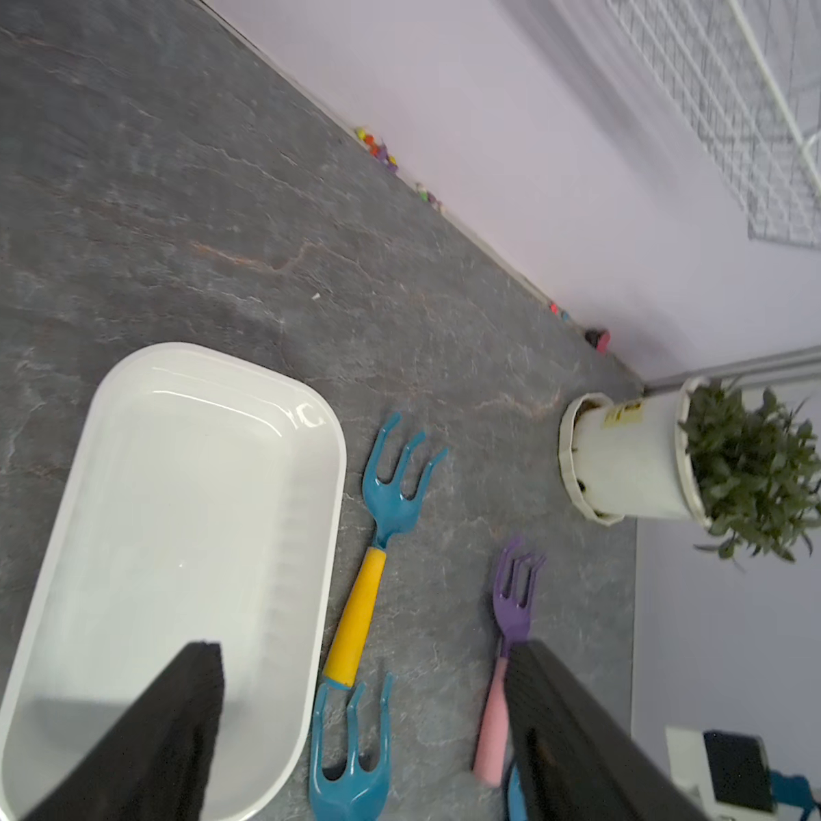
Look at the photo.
vertical aim offset for the pink handle seen at 490,757, gripper frame ... down 0.38 m
fingertips to the yellow handle seen at 353,628 ... 0.29 m
jaw tips to the pink handle seen at 490,757 forward along the gripper's axis ... 0.18 m
L/R of the pink handle seen at 490,757 w.r.t. gripper ... right
